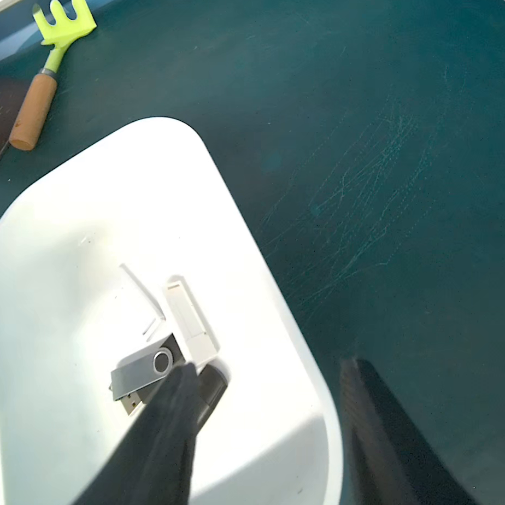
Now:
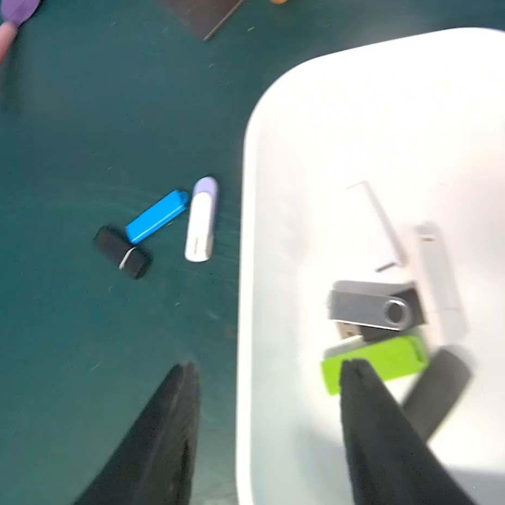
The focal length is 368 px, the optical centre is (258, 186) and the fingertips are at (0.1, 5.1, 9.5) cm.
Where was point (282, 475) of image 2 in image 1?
out of view
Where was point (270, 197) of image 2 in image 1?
[26, 317]
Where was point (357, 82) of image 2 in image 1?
[77, 190]
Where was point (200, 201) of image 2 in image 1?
out of view
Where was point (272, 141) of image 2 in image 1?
[13, 269]
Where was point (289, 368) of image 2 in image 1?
[82, 468]
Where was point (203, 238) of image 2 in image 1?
out of view
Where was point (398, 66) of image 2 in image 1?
[101, 167]
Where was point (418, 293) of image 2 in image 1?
[174, 335]
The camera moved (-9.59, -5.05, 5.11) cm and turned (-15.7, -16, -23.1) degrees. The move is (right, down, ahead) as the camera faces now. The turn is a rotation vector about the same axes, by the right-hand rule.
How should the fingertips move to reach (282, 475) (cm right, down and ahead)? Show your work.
Same point in image 1: out of view, so can't triangulate
Depth by eye ~ 18.4 cm
Right of the camera ~ 1.2 cm
Down from the camera ~ 13.5 cm
From the fingertips = (right, down, depth) - fingertips = (1.2, 13.5, 18.4) - (0.1, 5.1, 9.5) = (1.1, 8.4, 8.9) cm
Between the fingers? no
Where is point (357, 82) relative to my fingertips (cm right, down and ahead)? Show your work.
Same point in image 1: (77, 190)
Lens distortion: small
Without the rotation = (77, 190) rotated by (15.7, 16, 23.1) degrees = (215, 43)
Shift in x = 215 - 357 = -142 px
Pixels from centre = 215 - 258 = -43 px
Depth = (focal length * move right - pixels from centre * move ahead) / shift = (368 * (-9.59) - (-43) * 5.11) / (-142) = (-3529.12 - (-219.73)) / (-142) = -3309.39 / (-142) = 23.3 cm
Right of the camera ~ 6.3 cm
Down from the camera ~ -6.1 cm
From the fingertips = (right, down, depth) - fingertips = (6.3, -6.1, 23.3) - (0.1, 5.1, 9.5) = (6.2, -11.2, 13.8) cm
Between the fingers? no
